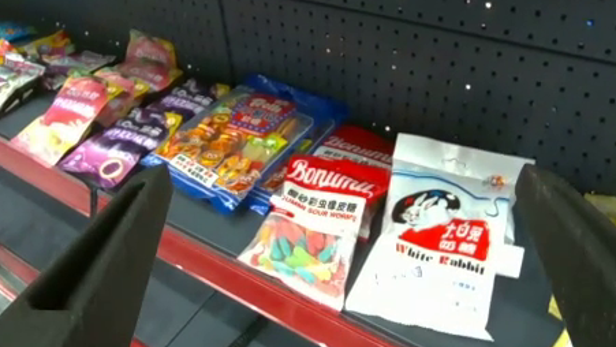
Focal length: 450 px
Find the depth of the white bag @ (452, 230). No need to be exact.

0.46 m

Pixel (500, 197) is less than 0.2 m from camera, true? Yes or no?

no

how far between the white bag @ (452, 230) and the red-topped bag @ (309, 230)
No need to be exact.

0.15 m

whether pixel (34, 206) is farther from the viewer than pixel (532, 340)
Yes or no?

yes

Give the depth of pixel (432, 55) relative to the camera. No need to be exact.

0.57 m

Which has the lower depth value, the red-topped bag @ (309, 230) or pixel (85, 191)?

the red-topped bag @ (309, 230)

